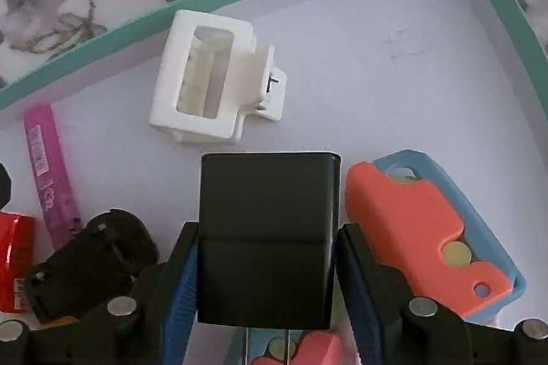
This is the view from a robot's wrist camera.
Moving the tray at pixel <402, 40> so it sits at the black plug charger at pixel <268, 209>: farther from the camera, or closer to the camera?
closer
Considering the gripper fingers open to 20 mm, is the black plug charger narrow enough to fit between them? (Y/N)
N
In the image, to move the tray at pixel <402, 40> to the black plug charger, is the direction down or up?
down
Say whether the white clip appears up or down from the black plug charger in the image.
up
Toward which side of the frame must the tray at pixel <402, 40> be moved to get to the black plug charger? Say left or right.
left
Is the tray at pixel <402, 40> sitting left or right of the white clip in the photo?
right
